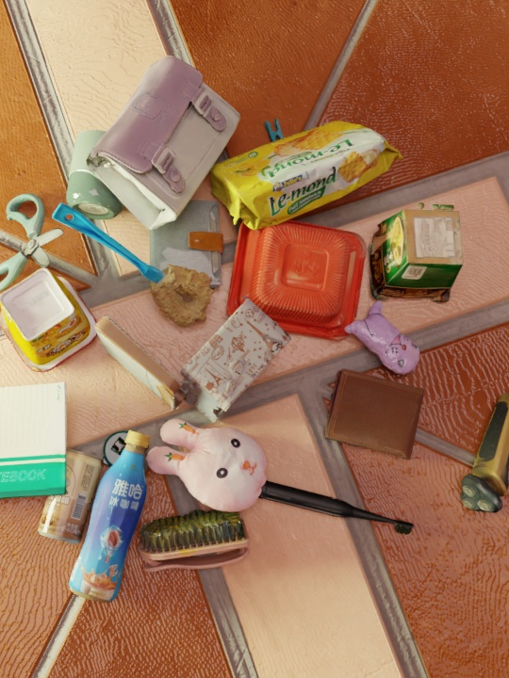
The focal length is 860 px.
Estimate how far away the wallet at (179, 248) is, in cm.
123.2
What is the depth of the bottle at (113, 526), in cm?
112.4
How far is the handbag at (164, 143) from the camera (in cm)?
119.2
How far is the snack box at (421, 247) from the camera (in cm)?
119.7
